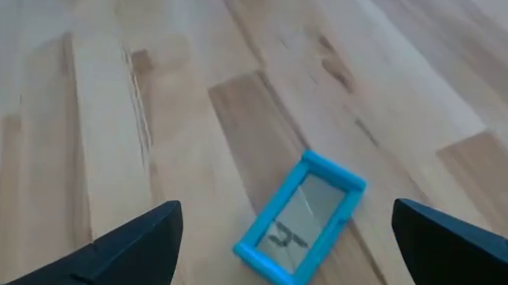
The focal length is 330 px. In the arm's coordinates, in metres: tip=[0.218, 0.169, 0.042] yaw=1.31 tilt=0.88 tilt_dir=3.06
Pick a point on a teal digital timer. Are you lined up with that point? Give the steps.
Teal digital timer: at (291, 235)
Spot straight below the gripper: (308, 245)
Gap right in the image: about -0.009 m
Gap up in the image: about 0.007 m
Image right, in the arm's axes = (cos(yaw), sin(yaw)) = (cos(1.31), sin(1.31)) = (0.258, 0.966)
Image up, in the arm's axes = (-sin(yaw), cos(yaw)) = (-0.966, 0.258)
Move = gap right * image right + gap up * image up = -0.009 * (0.258, 0.966) + 0.007 * (-0.966, 0.258) = (-0.009, -0.007) m
Target = tip + move = (0.218, 0.169) + (-0.009, -0.007) = (0.209, 0.162) m
Length of the move = sqrt((-0.009)^2 + (-0.007)^2) = 0.011 m
Lined up (within 0.02 m)? 0.011 < 0.02, so yes
